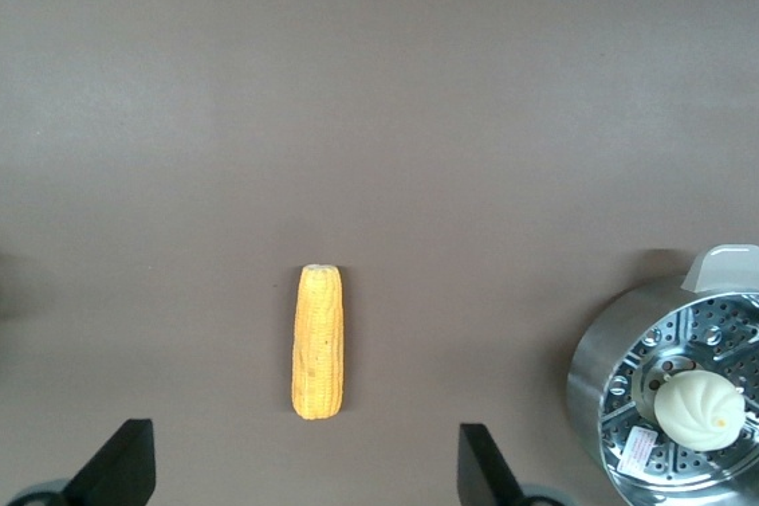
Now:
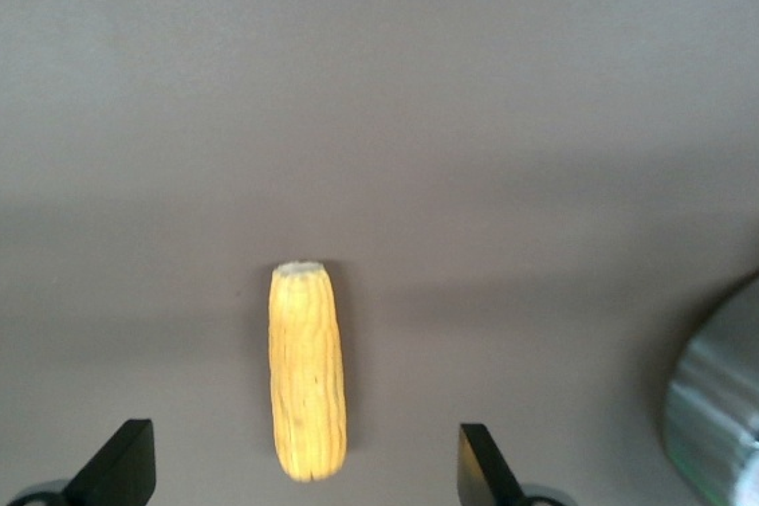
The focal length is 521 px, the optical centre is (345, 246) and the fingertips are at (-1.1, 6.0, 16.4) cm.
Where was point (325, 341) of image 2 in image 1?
[334, 315]
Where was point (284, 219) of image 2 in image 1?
[312, 236]
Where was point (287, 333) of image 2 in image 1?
[310, 307]
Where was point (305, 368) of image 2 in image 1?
[319, 332]
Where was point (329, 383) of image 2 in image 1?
[334, 345]
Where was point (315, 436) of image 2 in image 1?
[322, 383]
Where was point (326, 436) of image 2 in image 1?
[329, 384]
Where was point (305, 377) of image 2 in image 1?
[319, 339]
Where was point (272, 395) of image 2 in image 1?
[294, 354]
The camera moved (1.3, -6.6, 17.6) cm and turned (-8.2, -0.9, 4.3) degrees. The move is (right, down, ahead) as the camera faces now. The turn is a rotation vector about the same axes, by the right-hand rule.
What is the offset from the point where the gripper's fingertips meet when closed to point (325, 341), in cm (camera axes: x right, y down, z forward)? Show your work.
In image 1: (334, 315)
Lens distortion: small
With the camera's turn undone = (334, 315) rotated by (8.2, 0.9, -4.3) degrees = (345, 240)
Parallax in y = 240 − 341 = -101 px
Pixels from centre = 240 − 246 = -6 px
Depth = (focal length × move down − pixels from centre × move ahead) / parallax = (521 × (-6.6) − (-6) × 17.6) / (-101) = (-3438.6 − (-105.6)) / (-101) = -3333 / (-101) = 33.0 cm
Right of the camera = (x − centre x) × depth / focal length = (325 − 345) × 33.0 / 521 = -1.3 cm
Down from the camera = (y − centre y) × depth / focal length = (341 − 246) × 33.0 / 521 = 6.0 cm
From the fingertips = (right, down, depth) − fingertips = (-1.3, 6.0, 33.0) − (-1.1, 6.0, 16.4) = (-0.2, 0.0, 16.6) cm
Between the fingers? no
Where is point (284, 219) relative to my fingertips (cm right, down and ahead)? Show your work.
In image 1: (312, 236)
Lens distortion: small
With the camera's turn undone = (312, 236) rotated by (8.2, 0.9, -4.3) degrees = (316, 163)
Parallax in y = 163 − 219 = -56 px
Pixels from centre = 163 − 246 = -83 px
Depth = (focal length × move down − pixels from centre × move ahead) / parallax = (521 × (-6.6) − (-83) × 17.6) / (-56) = (-3438.6 − (-1460.8)) / (-56) = -1977.8 / (-56) = 35.3 cm
Right of the camera = (x − centre x) × depth / focal length = (284 − 345) × 35.3 / 521 = -4.1 cm
Down from the camera = (y − centre y) × depth / focal length = (219 − 246) × 35.3 / 521 = -1.8 cm
From the fingertips = (right, down, depth) − fingertips = (-4.1, -1.8, 35.3) − (-1.1, 6.0, 16.4) = (-3.0, -7.8, 18.9) cm
Between the fingers? no
